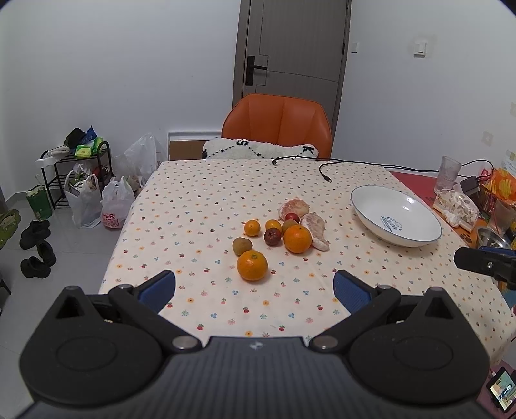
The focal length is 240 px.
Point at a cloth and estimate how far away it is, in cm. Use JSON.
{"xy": [217, 147], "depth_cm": 96.0}
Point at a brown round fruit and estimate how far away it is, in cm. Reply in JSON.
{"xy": [273, 234], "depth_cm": 35.8}
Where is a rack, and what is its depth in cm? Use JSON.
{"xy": [60, 178], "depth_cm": 160.5}
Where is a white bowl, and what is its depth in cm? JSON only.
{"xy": [398, 219], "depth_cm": 45.6}
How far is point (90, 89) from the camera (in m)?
1.347
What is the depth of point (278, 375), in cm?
4.7
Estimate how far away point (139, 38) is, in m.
1.244
